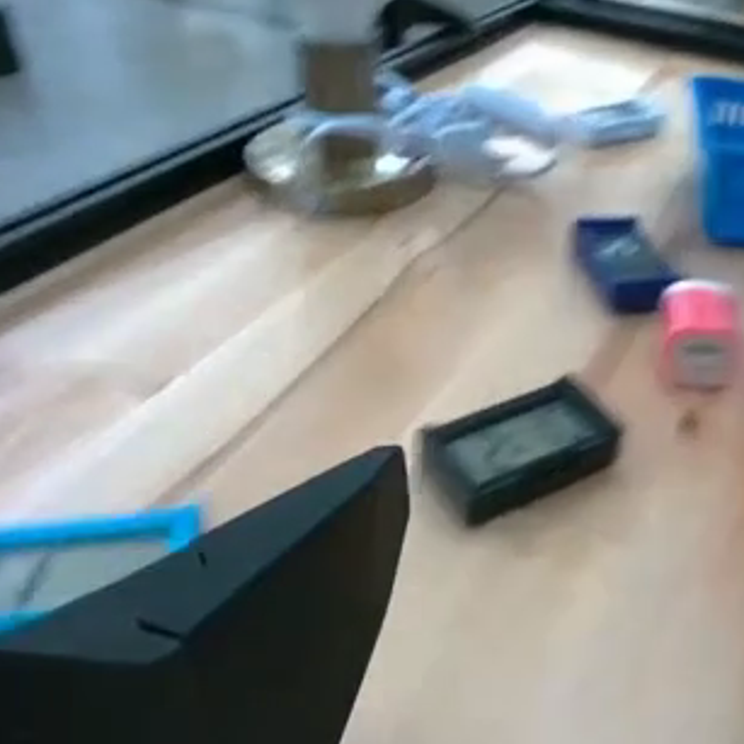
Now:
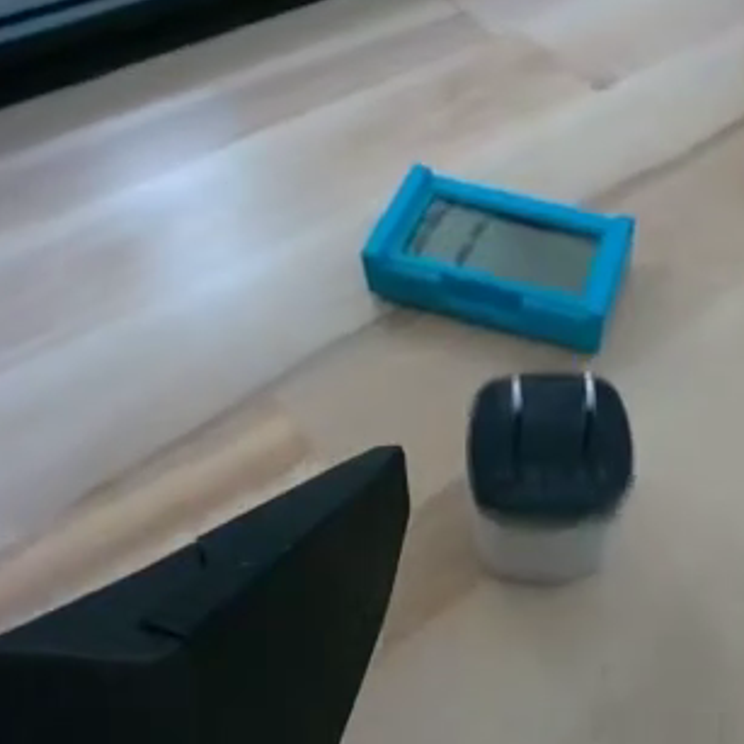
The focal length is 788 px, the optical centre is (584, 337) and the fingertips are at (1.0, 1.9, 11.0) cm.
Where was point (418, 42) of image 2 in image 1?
out of view
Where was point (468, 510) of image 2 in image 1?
out of view
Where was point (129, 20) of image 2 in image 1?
out of view
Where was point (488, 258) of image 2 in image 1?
[52, 588]
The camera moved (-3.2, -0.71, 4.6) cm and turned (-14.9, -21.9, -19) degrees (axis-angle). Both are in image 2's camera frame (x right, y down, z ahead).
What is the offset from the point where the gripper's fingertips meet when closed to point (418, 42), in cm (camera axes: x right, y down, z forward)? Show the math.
In image 1: out of view, so can't triangulate
Depth ≈ 26.8 cm
Right of the camera = (x − centre x) × depth / focal length = (418 − 584) × 26.8 / 788 = -5.6 cm
Down from the camera = (y − centre y) × depth / focal length = (42 − 337) × 26.8 / 788 = -10.0 cm
From the fingertips = (right, down, depth) − fingertips = (-5.6, -10.0, 26.8) − (1.0, 1.9, 11.0) = (-6.6, -11.9, 15.8) cm
Between the fingers? no
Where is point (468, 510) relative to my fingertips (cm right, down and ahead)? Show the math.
In image 1: out of view, so can't triangulate
Depth ≈ 17.0 cm
Right of the camera = (x − centre x) × depth / focal length = (468 − 584) × 17.0 / 788 = -2.5 cm
Down from the camera = (y − centre y) × depth / focal length = (510 − 337) × 17.0 / 788 = 3.7 cm
From the fingertips = (right, down, depth) − fingertips = (-2.5, 3.7, 17.0) − (1.0, 1.9, 11.0) = (-3.5, 1.8, 6.0) cm
Between the fingers? no
